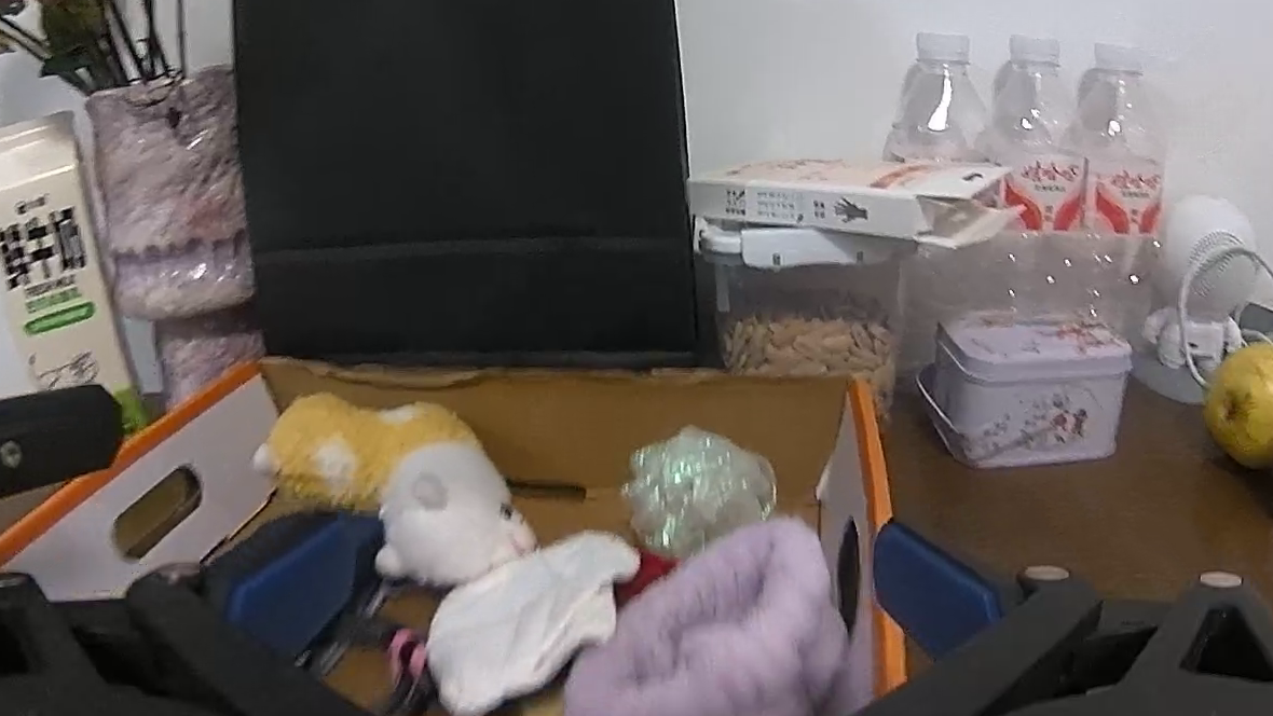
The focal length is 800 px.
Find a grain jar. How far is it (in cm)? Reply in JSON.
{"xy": [809, 326], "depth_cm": 42.0}
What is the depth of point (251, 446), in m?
0.402
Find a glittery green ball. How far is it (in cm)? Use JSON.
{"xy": [696, 487], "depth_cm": 31.7}
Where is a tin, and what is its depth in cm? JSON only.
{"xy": [1029, 390], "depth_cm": 37.8}
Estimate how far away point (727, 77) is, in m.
0.478
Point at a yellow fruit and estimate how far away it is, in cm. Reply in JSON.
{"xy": [1258, 402], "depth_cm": 32.4}
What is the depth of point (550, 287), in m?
0.414
